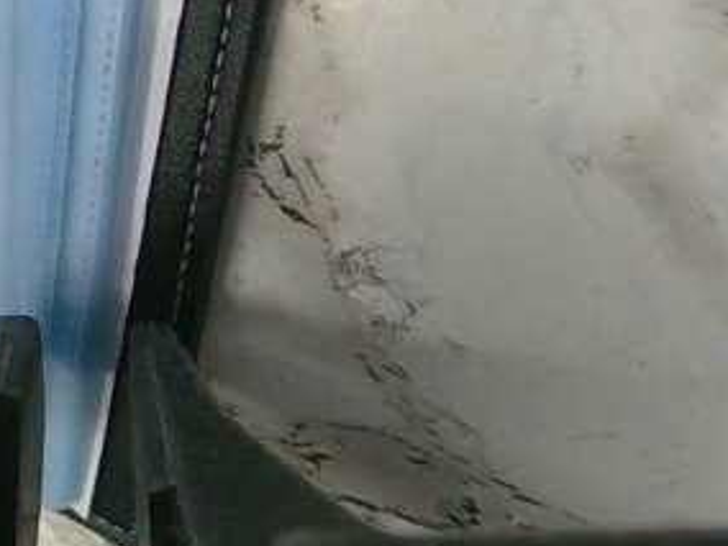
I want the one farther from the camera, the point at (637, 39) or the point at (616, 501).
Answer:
the point at (616, 501)
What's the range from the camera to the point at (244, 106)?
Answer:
5.1 inches
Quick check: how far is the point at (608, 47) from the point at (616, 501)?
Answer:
2.1 inches
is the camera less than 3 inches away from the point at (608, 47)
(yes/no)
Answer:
no
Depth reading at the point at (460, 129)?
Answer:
5.0 inches
